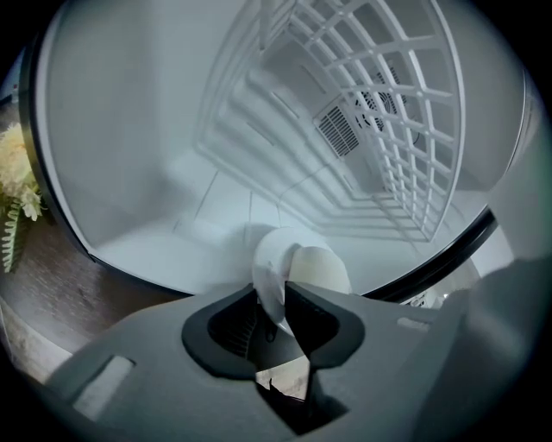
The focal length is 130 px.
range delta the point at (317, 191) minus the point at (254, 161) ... 6 cm
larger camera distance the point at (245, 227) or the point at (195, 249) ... the point at (245, 227)
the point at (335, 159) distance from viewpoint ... 23 cm
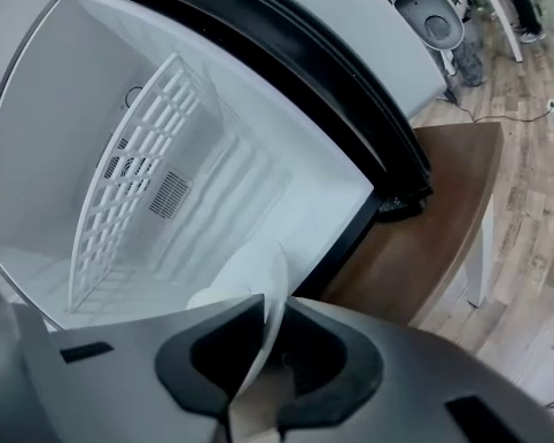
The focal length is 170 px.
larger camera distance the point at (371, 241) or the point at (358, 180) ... the point at (371, 241)
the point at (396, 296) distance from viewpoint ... 13 cm
